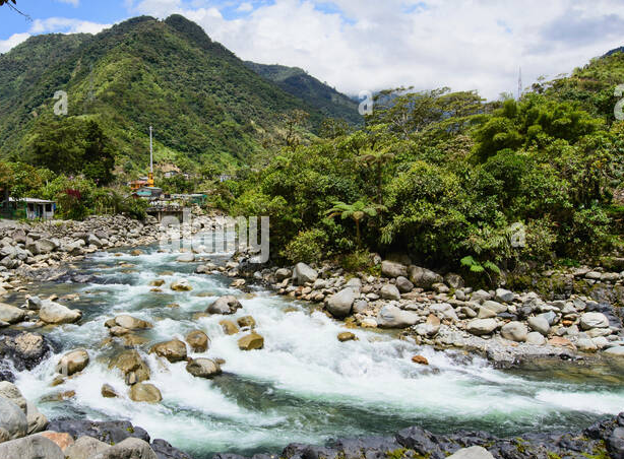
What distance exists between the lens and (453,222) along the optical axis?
1646 centimetres

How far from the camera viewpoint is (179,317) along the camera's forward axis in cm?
1325

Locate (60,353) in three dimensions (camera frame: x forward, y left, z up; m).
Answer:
(9.71, 5.47, -2.70)

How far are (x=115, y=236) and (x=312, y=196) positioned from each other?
1823 cm

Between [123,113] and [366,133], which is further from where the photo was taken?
[123,113]

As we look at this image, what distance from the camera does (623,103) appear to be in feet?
90.5

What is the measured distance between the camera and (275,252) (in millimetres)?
20143

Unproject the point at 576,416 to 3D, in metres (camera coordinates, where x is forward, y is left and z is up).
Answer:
(9.12, -4.29, -3.23)

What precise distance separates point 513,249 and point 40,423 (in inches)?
550

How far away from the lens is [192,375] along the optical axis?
9583 millimetres

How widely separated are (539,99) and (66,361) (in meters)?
25.7

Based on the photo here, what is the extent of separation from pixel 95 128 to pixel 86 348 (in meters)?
40.3

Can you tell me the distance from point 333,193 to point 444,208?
13.6ft

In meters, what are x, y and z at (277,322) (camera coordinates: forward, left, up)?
(13.29, 1.03, -2.56)

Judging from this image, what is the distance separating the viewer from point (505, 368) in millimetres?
11590

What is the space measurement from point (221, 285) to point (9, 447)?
47.3 ft

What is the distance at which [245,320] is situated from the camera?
12.8 meters

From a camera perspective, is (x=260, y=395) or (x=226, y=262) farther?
(x=226, y=262)

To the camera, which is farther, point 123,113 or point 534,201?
point 123,113

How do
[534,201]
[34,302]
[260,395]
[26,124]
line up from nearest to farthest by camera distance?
[260,395] → [34,302] → [534,201] → [26,124]

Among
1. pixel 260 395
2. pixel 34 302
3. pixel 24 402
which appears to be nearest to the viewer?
pixel 24 402

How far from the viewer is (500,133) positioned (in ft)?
83.3

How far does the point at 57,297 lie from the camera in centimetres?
1479
